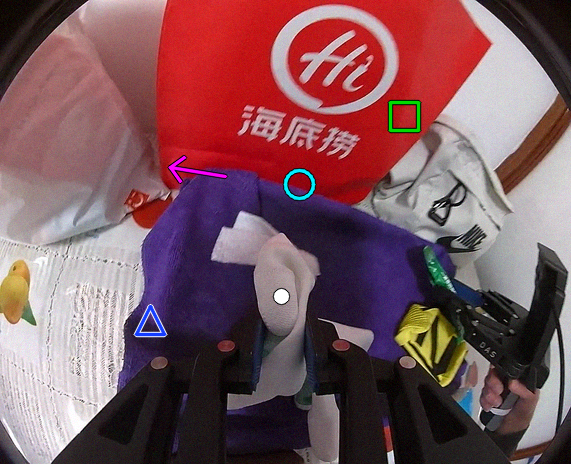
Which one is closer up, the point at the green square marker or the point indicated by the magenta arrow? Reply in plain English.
In this photo, of the point at the green square marker and the point indicated by the magenta arrow, the one closer to the camera is the point at the green square marker.
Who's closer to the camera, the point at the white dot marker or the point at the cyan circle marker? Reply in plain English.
Out of the point at the white dot marker and the point at the cyan circle marker, closest to the camera is the point at the white dot marker.
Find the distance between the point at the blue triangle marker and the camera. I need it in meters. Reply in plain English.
From the viewpoint of this photo, the point at the blue triangle marker is 0.109 metres away.
